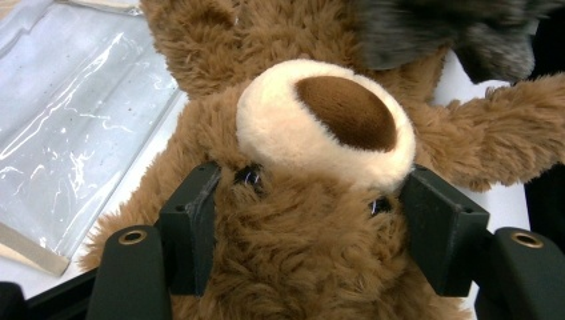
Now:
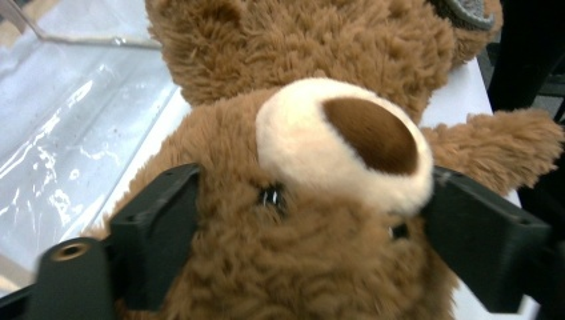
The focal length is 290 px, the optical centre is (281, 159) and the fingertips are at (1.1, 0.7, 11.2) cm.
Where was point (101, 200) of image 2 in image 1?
[116, 180]
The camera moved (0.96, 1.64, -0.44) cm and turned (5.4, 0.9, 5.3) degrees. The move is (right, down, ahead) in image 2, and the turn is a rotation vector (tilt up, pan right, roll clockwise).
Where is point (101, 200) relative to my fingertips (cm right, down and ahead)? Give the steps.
Match in image 1: (116, 180)
Lens distortion: small
Without the rotation = (116, 180) rotated by (-5.4, -0.9, -5.3) degrees = (112, 224)
Parallax in y = 224 - 200 = 24 px
Pixels from centre = 224 - 159 = 65 px
Depth = (focal length * move down - pixels from centre * move ahead) / parallax = (290 * 1.64 - 65 * (-0.44)) / 24 = (475.6 - (-28.6)) / 24 = 504.2 / 24 = 21.0 cm
Right of the camera = (x - centre x) * depth / focal length = (101 - 281) * 21.0 / 290 = -13.0 cm
Down from the camera = (y - centre y) * depth / focal length = (200 - 159) * 21.0 / 290 = 3.0 cm
Offset = (right, down, depth) - fingertips = (-13.0, 3.0, 21.0) - (1.1, 0.7, 11.2) = (-14.1, 2.3, 9.8) cm
Would the fingertips close on that exact spot? no
